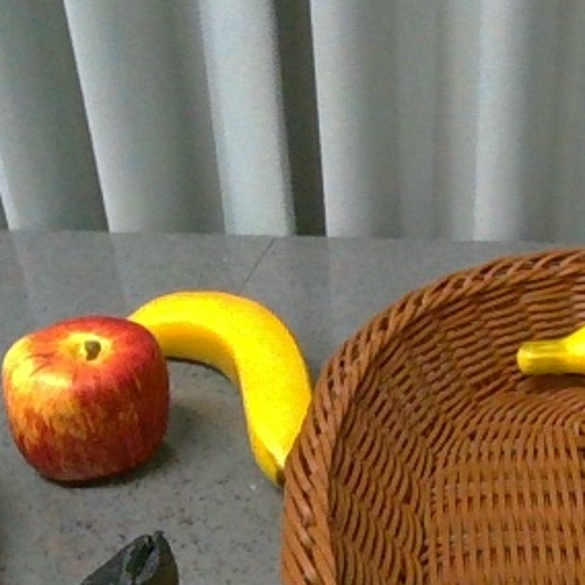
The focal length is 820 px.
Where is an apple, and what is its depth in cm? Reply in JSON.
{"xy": [87, 392], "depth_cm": 34.0}
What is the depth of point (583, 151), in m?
0.62
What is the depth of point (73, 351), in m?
0.35
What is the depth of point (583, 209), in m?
0.64
